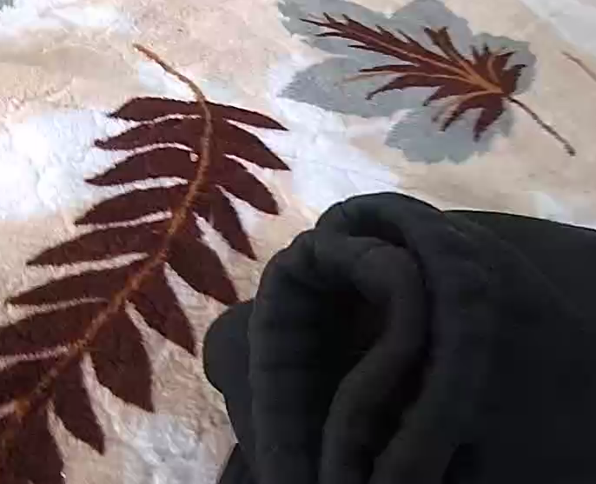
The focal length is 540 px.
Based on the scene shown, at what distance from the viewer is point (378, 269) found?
88 mm

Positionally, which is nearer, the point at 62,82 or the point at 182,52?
the point at 62,82

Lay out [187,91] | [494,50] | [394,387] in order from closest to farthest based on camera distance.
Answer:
[394,387]
[187,91]
[494,50]

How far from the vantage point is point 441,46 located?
258mm

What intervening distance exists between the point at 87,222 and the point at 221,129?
0.057 meters

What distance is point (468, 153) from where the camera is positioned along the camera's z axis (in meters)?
0.216

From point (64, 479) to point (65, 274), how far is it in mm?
55

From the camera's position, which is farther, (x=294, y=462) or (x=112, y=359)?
(x=112, y=359)

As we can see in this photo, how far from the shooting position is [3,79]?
164 mm

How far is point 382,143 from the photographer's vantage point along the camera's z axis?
0.664 feet

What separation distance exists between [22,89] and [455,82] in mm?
189

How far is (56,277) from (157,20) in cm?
12.3

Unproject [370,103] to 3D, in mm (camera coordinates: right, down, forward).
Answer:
(29, -58, 215)

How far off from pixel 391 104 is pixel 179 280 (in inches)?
4.81

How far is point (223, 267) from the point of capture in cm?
15.4

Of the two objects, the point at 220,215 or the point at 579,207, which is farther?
the point at 579,207

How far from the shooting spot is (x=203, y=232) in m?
0.159

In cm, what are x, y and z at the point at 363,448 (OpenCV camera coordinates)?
(1.0, 3.3, 8.1)

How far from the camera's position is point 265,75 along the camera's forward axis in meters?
0.206

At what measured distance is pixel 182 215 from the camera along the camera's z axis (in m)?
0.159

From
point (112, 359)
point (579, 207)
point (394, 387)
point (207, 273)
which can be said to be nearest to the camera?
point (394, 387)

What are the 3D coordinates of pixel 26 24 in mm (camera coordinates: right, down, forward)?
(-110, -90, 184)

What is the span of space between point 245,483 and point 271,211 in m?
0.095
